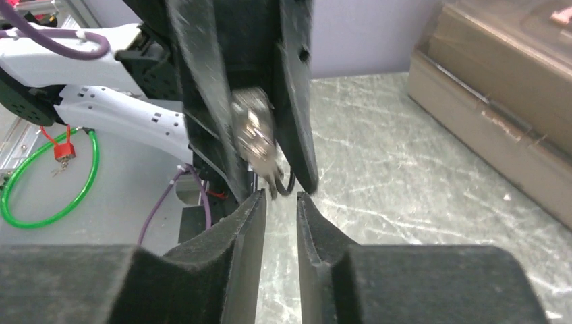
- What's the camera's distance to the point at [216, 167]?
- approximately 18.7 cm
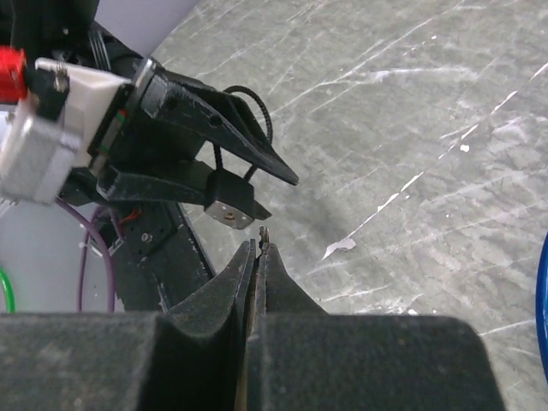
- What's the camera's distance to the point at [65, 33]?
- approximately 22.6 cm
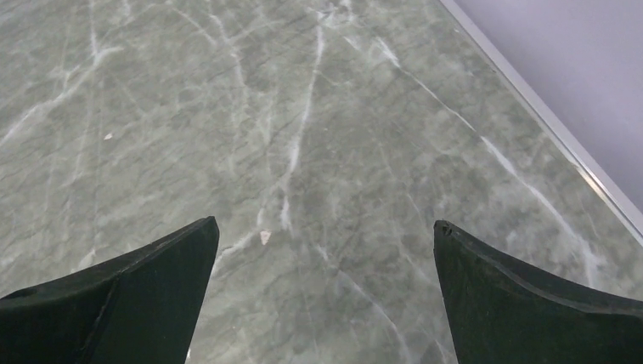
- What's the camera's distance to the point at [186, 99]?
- approximately 26.8 cm
